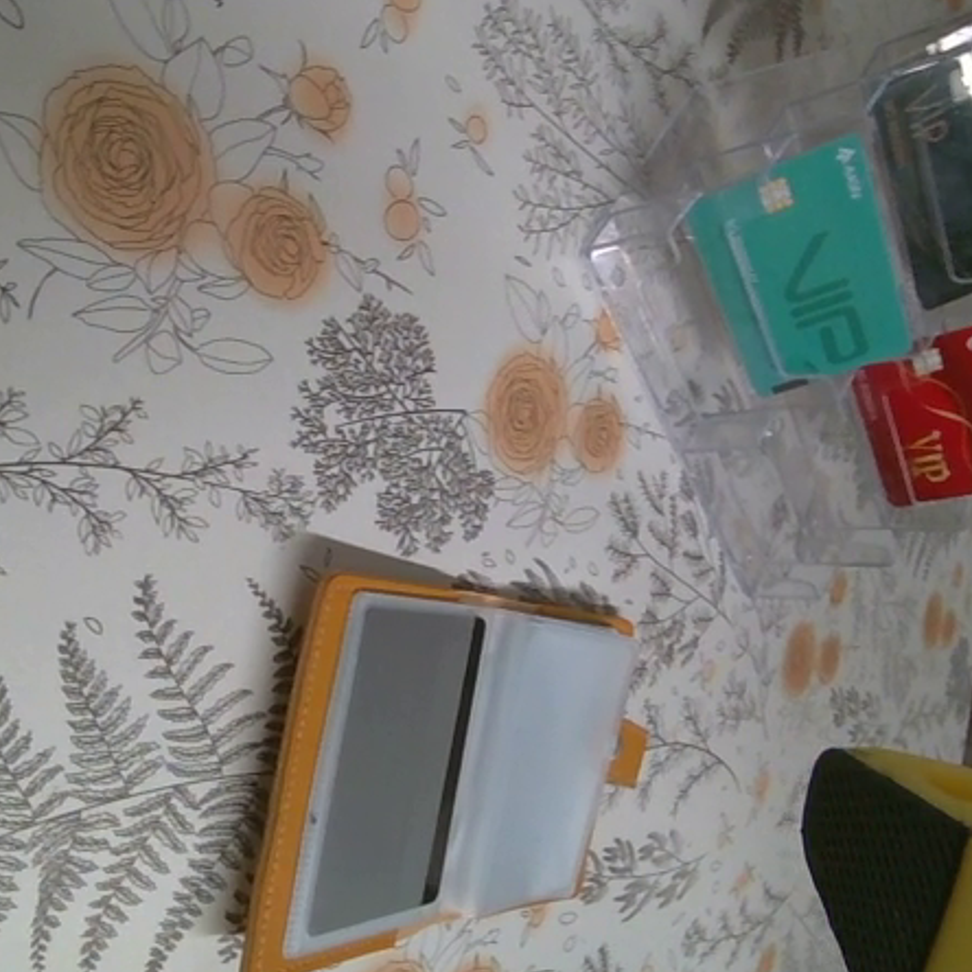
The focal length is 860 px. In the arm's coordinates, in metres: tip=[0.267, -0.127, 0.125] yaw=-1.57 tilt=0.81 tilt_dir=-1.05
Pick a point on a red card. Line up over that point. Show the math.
Red card: at (959, 412)
Where the gripper would land: (23, 617)
Offset right in the picture ≈ 0.332 m
Offset up in the picture ≈ 0.038 m
Picture right, in the arm's axes = (cos(yaw), sin(yaw)) = (cos(-1.57), sin(-1.57)) = (0.001, -1.000)
Picture up, in the arm's axes = (-sin(yaw), cos(yaw)) = (1.000, 0.001)
Move = offset right × picture right + offset up × picture up = 0.332 × (0.001, -1.000) + 0.038 × (1.000, 0.001) = (0.038, -0.332) m
Target = tip + move = (0.267, -0.127) + (0.038, -0.332) = (0.305, -0.459) m
Distance to move = √(0.038² + (-0.332)²) = 0.334 m
Lined up already (within 0.02 m)? 0.334 ≥ 0.02, so no
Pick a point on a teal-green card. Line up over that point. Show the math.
Teal-green card: at (793, 285)
Where the gripper would land: (23, 617)
Offset right in the picture ≈ 0.250 m
Offset up in the picture ≈ 0.083 m
Picture right, in the arm's axes = (cos(yaw), sin(yaw)) = (cos(-1.57), sin(-1.57)) = (0.001, -1.000)
Picture up, in the arm's axes = (-sin(yaw), cos(yaw)) = (1.000, 0.001)
Move = offset right × picture right + offset up × picture up = 0.250 × (0.001, -1.000) + 0.083 × (1.000, 0.001) = (0.083, -0.250) m
Target = tip + move = (0.267, -0.127) + (0.083, -0.250) = (0.350, -0.377) m
Distance to move = √(0.083² + (-0.250)²) = 0.263 m
Lined up already (within 0.02 m)? 0.263 ≥ 0.02, so no
